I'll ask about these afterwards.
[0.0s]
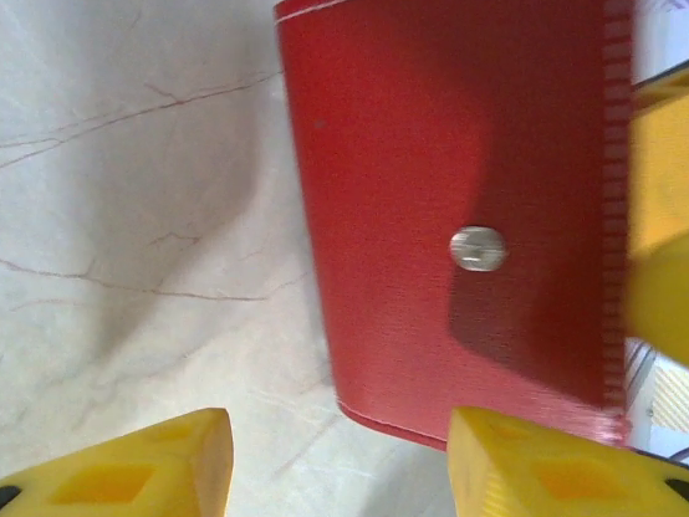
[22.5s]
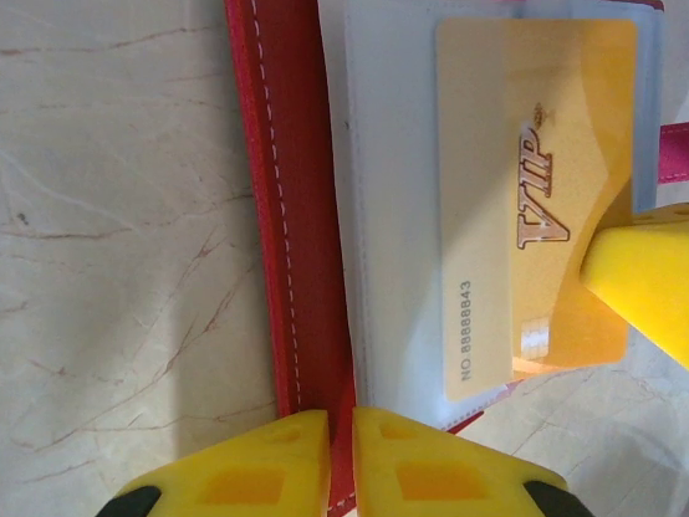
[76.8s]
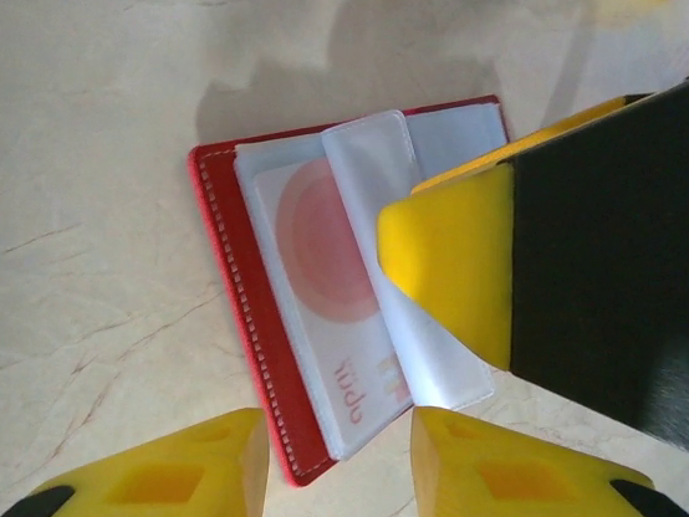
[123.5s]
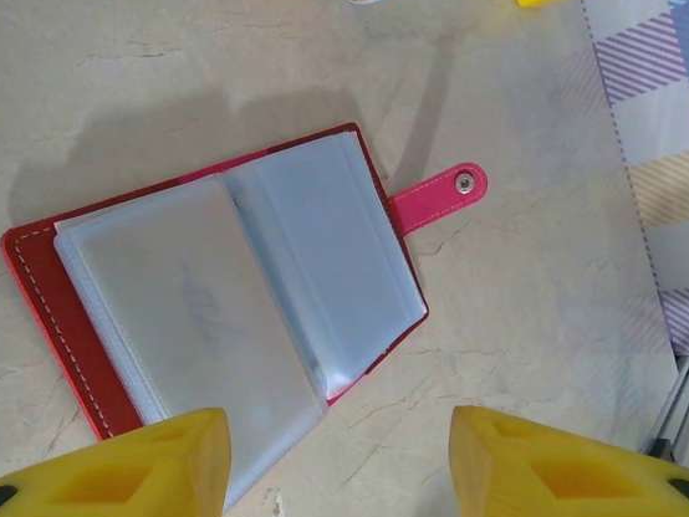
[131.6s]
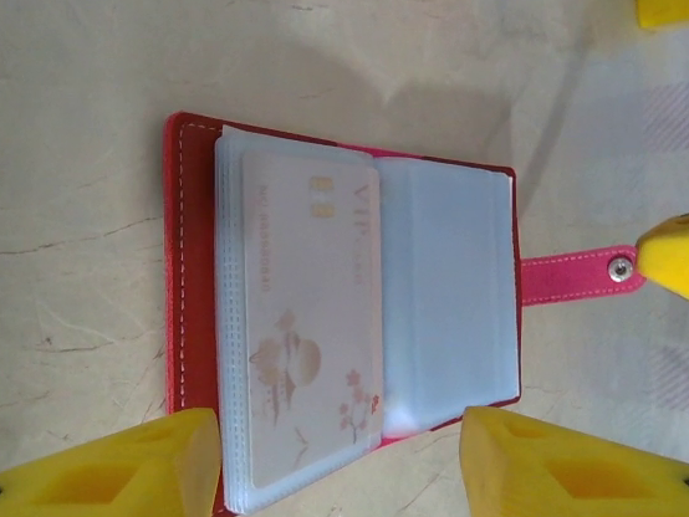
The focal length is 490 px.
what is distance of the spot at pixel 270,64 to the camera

about 14.1 centimetres

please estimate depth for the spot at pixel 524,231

about 25.5 centimetres

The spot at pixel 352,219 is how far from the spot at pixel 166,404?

about 7.3 centimetres

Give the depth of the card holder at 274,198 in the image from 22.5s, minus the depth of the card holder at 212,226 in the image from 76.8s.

-5.1 centimetres

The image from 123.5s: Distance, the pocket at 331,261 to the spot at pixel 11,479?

about 14.3 centimetres

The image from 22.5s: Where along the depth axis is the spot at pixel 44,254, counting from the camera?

about 6.2 centimetres

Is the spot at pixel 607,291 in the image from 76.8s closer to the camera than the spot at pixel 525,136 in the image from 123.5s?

yes

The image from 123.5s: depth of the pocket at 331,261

about 19.9 centimetres

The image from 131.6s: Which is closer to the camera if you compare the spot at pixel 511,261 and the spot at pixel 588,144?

the spot at pixel 511,261

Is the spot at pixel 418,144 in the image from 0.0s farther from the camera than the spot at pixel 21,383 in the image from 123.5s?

no

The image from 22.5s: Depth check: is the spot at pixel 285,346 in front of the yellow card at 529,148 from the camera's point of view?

yes

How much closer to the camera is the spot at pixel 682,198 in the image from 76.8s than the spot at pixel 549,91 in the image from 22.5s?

4.6 centimetres

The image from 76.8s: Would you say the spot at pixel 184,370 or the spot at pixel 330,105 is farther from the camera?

the spot at pixel 330,105

